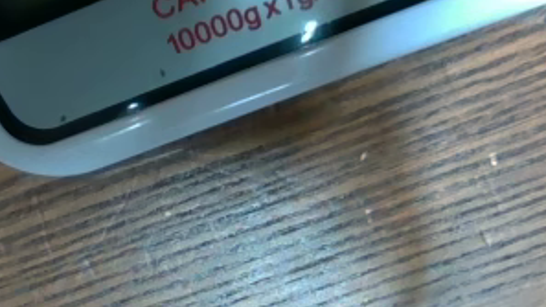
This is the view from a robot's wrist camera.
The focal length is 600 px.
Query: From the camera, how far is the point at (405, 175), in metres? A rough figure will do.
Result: Approximately 0.10 m.
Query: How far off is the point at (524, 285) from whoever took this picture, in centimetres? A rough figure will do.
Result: 11 cm, roughly.
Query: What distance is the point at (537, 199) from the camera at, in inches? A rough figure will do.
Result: About 4 in from the camera.
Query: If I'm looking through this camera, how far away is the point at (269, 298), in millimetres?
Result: I'd estimate 107 mm.
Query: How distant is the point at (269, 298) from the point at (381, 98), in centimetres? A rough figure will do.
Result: The distance is about 4 cm.
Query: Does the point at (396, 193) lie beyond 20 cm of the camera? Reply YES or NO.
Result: NO.
